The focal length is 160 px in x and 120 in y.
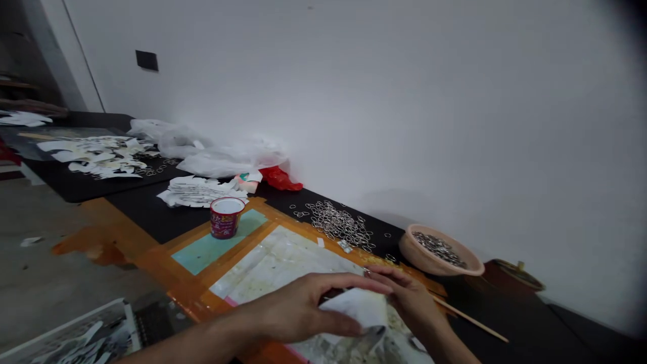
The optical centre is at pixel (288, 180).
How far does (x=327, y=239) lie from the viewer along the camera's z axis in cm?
48.2

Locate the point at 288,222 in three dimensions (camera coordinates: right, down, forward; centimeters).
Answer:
(-0.1, 17.9, 50.7)

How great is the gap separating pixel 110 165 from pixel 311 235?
0.751 meters

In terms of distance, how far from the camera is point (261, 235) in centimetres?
43.7

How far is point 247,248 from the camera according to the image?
39.2cm

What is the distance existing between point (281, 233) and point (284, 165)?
429 mm

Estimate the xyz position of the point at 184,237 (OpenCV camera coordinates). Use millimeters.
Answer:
(-251, 182, 385)

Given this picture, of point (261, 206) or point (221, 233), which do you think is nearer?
point (221, 233)

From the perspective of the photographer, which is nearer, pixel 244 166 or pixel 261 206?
pixel 261 206

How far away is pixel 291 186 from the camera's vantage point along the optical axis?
0.672 meters

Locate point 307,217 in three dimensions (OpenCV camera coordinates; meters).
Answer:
(0.067, 0.173, 0.559)

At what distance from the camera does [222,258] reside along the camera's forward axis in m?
0.356

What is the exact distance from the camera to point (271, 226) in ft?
1.566

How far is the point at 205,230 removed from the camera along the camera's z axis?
1.353 feet

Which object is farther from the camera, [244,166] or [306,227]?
[244,166]

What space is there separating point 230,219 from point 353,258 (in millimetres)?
360

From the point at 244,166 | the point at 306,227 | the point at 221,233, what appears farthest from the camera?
the point at 244,166

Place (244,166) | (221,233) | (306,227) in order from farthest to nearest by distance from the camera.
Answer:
1. (244,166)
2. (306,227)
3. (221,233)

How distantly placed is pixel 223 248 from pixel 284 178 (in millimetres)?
398

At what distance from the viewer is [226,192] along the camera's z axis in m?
0.544

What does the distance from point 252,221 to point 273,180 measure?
0.805 feet

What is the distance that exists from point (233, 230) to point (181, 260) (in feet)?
0.394

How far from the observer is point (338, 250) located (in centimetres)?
45.1
